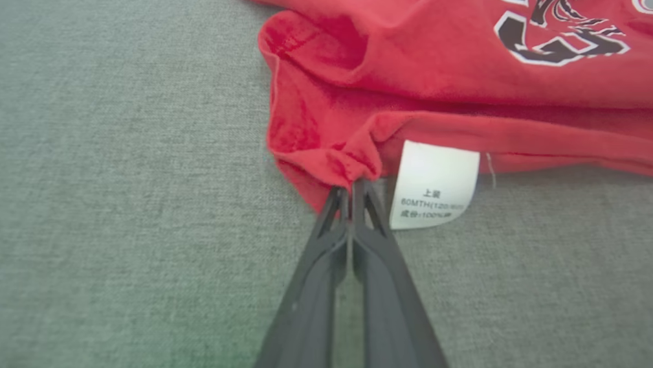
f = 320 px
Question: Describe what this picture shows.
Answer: A dark two-fingered gripper is at the edge of a red garment with a white printed tag, lying on a grey-green surface.

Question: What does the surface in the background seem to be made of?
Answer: It seems to be covered in a woven grey-green fabric.

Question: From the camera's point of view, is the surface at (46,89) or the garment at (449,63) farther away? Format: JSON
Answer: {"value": "surface at (46,89)"}

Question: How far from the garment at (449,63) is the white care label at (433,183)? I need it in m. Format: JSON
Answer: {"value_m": 0.05}

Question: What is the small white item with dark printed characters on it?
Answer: A clothing label

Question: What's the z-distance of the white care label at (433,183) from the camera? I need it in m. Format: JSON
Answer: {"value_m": 0.11}

